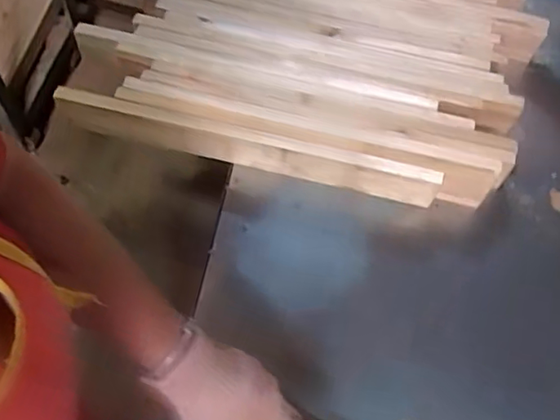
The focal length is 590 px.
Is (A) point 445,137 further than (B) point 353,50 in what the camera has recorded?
No

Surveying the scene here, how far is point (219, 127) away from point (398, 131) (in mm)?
233

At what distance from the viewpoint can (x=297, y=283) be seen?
0.71 metres

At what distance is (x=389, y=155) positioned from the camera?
2.445 feet

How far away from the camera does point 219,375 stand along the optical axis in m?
0.51

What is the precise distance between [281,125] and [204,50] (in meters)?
0.17

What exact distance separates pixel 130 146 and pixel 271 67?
0.93 m

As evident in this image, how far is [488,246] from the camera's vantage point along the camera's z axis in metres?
0.74

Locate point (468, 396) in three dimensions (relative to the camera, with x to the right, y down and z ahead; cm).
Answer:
(20.9, 20.6, 65.0)

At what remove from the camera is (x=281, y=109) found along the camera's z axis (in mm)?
776

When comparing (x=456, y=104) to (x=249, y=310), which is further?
(x=456, y=104)

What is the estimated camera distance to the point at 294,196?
79.8cm

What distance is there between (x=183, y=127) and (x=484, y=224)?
0.41 metres

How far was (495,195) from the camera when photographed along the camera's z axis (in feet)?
2.54

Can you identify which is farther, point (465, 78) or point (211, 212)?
point (211, 212)

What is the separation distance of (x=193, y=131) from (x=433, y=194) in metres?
0.32

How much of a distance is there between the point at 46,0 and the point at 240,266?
1483 millimetres

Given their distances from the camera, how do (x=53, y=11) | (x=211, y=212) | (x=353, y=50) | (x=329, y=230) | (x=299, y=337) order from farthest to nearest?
(x=53, y=11) → (x=211, y=212) → (x=353, y=50) → (x=329, y=230) → (x=299, y=337)

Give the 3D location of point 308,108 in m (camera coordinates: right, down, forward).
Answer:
(0.038, -0.134, 0.778)

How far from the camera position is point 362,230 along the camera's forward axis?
758 millimetres

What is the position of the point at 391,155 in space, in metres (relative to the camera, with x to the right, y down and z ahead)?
(0.141, -0.069, 0.744)

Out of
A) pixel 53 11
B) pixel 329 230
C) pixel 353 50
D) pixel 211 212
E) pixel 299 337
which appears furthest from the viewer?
pixel 53 11

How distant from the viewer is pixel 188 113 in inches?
30.06
